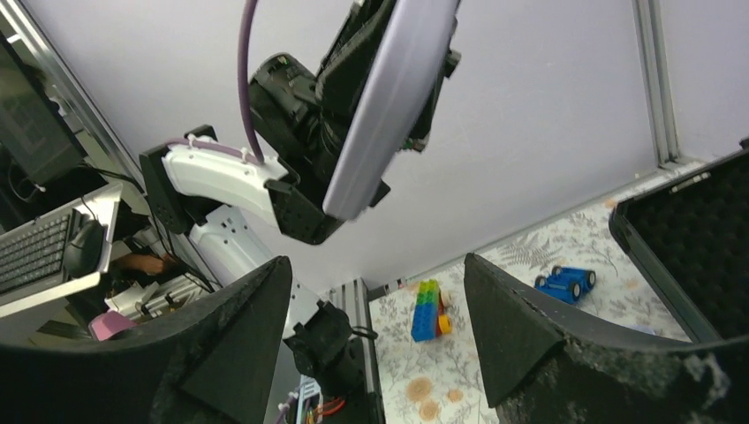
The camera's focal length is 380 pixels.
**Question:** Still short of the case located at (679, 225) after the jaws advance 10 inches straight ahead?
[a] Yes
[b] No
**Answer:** b

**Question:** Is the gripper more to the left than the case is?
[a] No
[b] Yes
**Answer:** b

